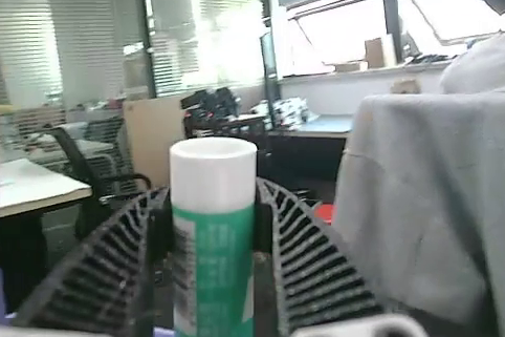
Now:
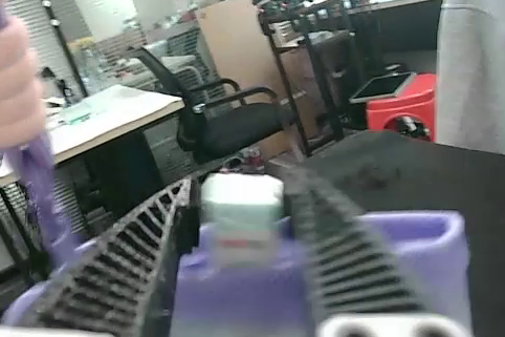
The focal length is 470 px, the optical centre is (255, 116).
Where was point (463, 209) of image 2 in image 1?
out of view
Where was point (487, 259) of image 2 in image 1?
out of view
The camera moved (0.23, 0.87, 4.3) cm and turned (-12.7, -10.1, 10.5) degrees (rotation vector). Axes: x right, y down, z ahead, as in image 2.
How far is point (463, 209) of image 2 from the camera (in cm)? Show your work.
In image 1: out of view, so can't triangulate
Depth ≈ 42.2 cm
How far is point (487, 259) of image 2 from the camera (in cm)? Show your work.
In image 1: out of view, so can't triangulate
Depth ≈ 35.9 cm
